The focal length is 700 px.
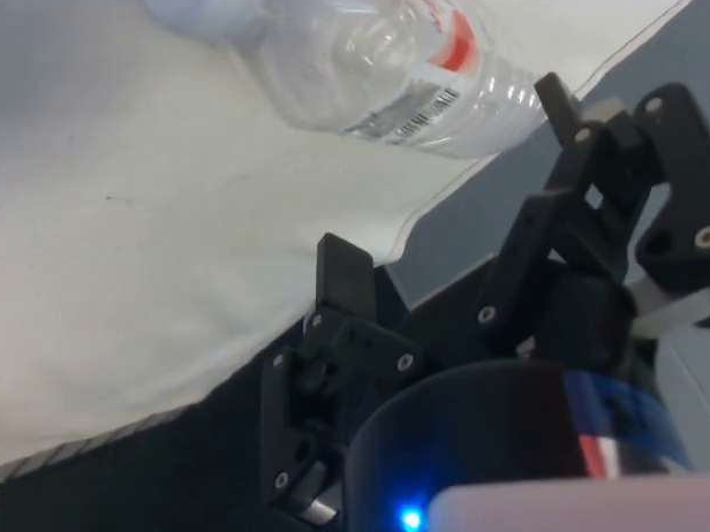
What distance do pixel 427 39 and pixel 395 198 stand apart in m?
0.319

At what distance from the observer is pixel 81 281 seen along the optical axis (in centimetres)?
40.3

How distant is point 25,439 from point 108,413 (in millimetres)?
86

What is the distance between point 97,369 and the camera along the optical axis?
0.565m

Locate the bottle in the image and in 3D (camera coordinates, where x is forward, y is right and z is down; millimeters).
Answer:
(379, 59), at (226, 8, -66)

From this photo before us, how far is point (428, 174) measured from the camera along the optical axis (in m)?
0.539

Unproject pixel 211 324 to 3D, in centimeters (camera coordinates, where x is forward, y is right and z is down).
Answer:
(60.9, -12.5, 5.1)

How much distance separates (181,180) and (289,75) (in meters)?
0.150

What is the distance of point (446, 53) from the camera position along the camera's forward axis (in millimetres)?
244

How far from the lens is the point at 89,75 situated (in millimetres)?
253

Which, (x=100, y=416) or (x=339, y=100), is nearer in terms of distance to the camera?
(x=339, y=100)

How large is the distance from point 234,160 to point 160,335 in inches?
9.88

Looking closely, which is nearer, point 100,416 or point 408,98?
point 408,98

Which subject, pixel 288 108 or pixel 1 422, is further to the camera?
pixel 1 422

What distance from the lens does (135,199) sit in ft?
1.147

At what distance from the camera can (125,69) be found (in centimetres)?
25.9

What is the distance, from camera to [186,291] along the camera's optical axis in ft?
1.659

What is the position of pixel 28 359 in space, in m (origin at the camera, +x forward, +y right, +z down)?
(0.472, -0.218, 0.063)
